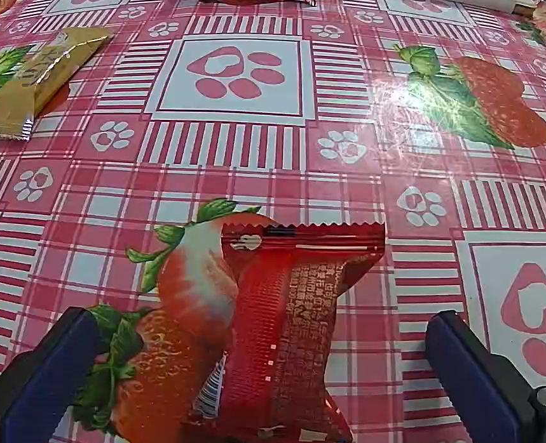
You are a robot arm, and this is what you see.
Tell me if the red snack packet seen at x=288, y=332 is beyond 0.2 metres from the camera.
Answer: no
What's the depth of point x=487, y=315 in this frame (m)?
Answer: 0.116 metres
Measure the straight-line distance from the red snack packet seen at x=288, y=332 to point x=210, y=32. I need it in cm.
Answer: 17.9 centimetres
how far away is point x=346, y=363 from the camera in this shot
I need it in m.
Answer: 0.108 metres
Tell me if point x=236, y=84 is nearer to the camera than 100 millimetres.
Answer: no
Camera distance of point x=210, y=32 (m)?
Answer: 0.201 metres
